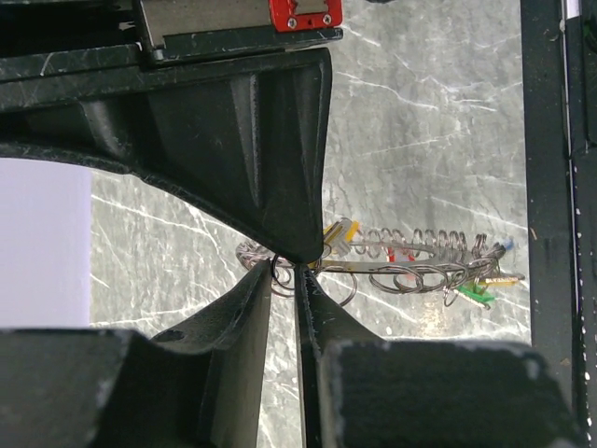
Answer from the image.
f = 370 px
camera-to-point at (501,303) minus camera-to-point at (100,113)?
Answer: The gap is 258mm.
camera-to-point at (166,324) minus camera-to-point at (398,383)?
Answer: The gap is 547mm.
camera-to-point at (573,218) minus camera-to-point at (500,388)?
Answer: The gap is 292mm.
What's the as-the-crow-flies distance from the point at (398,383) to the point at (573,218)?
Answer: 377mm or so.
Tell me the distance between the camera and the point at (230,14).
Answer: 82mm.
Say how far the point at (230,14) is from the point at (100,113).
Answer: About 40mm, straight-line.
